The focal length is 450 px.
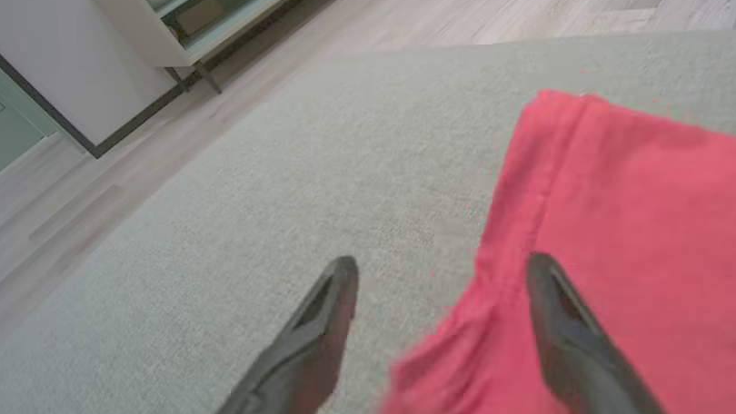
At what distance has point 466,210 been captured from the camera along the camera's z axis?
0.208 m

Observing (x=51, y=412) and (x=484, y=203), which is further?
(x=51, y=412)

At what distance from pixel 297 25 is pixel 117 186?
101.9 cm

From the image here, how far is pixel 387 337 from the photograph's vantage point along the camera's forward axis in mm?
178

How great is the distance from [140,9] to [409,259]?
1.851m

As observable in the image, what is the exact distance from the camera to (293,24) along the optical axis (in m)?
2.153

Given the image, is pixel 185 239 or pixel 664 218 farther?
pixel 185 239

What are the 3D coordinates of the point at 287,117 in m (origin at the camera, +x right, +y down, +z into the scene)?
(-0.070, -0.080, 0.421)

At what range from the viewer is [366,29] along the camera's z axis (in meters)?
1.677

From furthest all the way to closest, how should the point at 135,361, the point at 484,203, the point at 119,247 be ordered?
the point at 119,247 → the point at 135,361 → the point at 484,203

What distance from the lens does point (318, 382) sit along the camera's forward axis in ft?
0.260

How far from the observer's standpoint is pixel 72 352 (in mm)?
303

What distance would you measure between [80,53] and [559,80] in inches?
81.28

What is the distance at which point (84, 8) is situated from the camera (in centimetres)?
184.4

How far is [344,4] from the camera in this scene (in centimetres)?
203.3

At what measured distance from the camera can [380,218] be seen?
23.5 centimetres

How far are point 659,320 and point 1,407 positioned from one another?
0.389 meters

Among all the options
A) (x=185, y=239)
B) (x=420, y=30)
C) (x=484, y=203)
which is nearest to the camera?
(x=484, y=203)

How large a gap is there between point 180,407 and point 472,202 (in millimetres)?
165

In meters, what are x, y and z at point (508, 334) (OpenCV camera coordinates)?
(0.038, 0.034, 0.115)

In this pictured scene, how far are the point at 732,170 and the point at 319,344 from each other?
0.359 ft

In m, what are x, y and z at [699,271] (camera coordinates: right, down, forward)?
(0.077, 0.015, 0.093)

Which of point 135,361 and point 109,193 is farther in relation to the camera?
point 109,193
